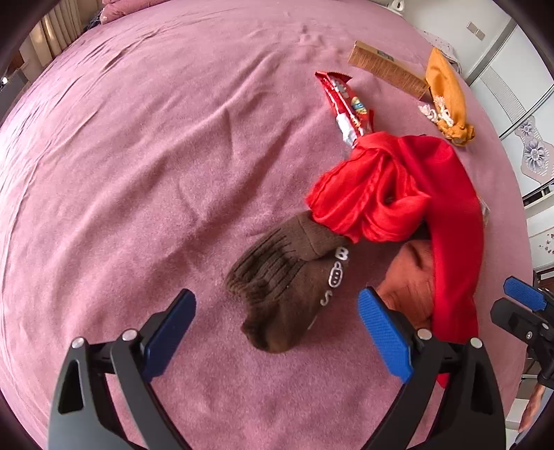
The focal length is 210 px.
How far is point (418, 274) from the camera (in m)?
0.110
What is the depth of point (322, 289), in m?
0.126
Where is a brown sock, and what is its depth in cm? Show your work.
Pixel: (283, 280)
Edges: (245, 251), (321, 307)
Size in pixels = √((321 − 245)² + (307 − 251)²) = 94 px
Physical size ≈ 5.9 cm
Depth = focal length × physical size ÷ size in pixels = 210 × 5.9 ÷ 94 = 13.2 cm
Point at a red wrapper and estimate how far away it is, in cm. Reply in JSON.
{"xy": [355, 120], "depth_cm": 16.4}
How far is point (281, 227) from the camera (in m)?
0.133
